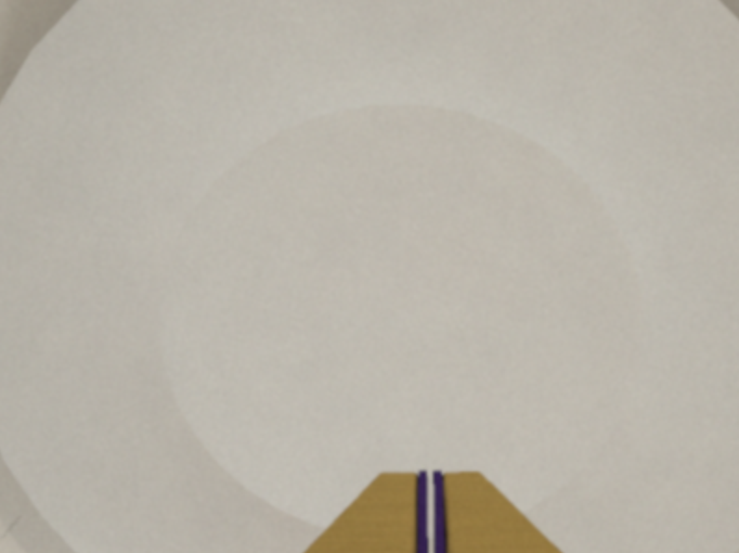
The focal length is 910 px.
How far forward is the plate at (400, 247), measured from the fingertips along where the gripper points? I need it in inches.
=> The plate at (400, 247) lies ahead of the gripper tips, along the gripper axis, by 3.9 inches.
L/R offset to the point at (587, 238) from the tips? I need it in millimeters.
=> Seen from the wrist camera, the point at (587, 238) is offset from the fingertips by 40 millimeters right.
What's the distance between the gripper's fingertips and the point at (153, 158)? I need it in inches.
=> From the fingertips, the distance to the point at (153, 158) comes to 4.6 inches.
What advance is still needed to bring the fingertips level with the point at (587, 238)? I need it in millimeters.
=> Along the gripper's pointing direction, the point at (587, 238) lies ahead of the fingertips by 99 millimeters.
